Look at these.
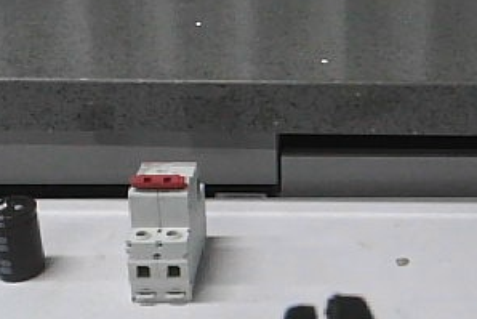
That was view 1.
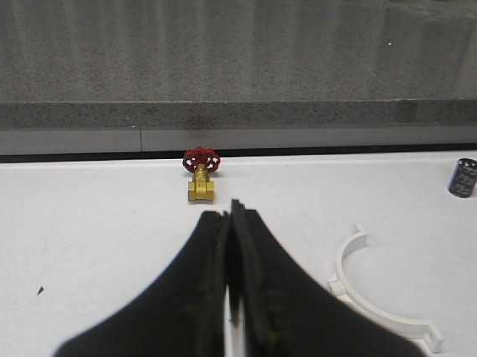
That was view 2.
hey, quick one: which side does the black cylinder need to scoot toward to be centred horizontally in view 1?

right

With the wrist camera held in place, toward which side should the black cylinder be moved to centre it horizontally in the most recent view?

left

